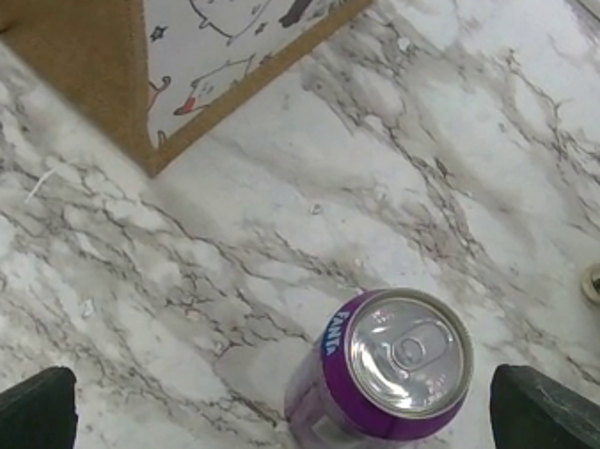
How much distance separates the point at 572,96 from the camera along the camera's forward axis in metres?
0.512

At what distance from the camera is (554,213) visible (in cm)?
46.2

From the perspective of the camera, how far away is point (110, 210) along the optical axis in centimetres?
40.1

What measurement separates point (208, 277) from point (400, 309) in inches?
5.73

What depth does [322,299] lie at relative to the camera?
0.402m

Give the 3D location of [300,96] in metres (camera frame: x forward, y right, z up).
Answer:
(0.463, 0.001, 0.082)

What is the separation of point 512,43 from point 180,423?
362 millimetres

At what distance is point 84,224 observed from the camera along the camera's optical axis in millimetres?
395

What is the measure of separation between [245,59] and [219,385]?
0.187 meters

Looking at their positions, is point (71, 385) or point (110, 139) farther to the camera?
point (110, 139)

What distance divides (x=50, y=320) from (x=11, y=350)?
24 millimetres

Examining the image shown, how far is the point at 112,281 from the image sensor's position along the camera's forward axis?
0.383 metres

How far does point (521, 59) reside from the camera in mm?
518

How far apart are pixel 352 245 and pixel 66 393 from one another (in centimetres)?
29.2

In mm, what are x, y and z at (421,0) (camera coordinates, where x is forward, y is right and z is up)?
(523, 89, 162)

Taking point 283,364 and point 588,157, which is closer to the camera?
point 283,364

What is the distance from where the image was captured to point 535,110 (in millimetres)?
499

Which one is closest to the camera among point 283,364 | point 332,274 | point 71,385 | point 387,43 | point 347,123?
point 71,385

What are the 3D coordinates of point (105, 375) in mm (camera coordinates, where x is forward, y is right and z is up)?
(360, -101, -79)

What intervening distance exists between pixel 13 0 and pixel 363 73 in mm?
218

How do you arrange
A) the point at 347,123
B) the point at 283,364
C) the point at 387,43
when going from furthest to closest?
the point at 387,43
the point at 347,123
the point at 283,364

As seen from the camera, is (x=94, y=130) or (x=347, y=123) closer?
(x=94, y=130)

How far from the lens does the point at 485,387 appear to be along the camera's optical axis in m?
0.397
